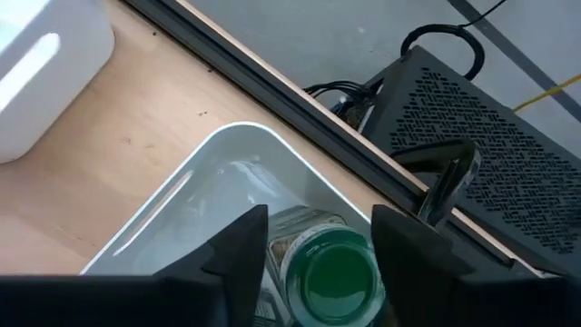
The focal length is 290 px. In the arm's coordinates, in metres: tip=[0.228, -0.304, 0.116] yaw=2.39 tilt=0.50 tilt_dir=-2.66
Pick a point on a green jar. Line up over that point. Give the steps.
Green jar: pixel (338, 278)
Where the gripper would land: (278, 205)
Error right in the image: about 0.010 m
Error up in the image: about -0.026 m
Image right, in the arm's axes = (cos(yaw), sin(yaw)) = (cos(2.39), sin(2.39)) = (-0.731, 0.683)
Image up, in the arm's axes = (-sin(yaw), cos(yaw)) = (-0.683, -0.731)
Move = error right * image right + error up * image up = 0.010 * (-0.731, 0.683) + (-0.026) * (-0.683, -0.731) = (0.010, 0.026) m
Goal = tip + move = (0.228, -0.304) + (0.010, 0.026) = (0.238, -0.278) m
Length of the move = sqrt(0.010^2 + 0.026^2) = 0.028 m
Already lined up (within 0.02 m)? 0.028 >= 0.02, so no
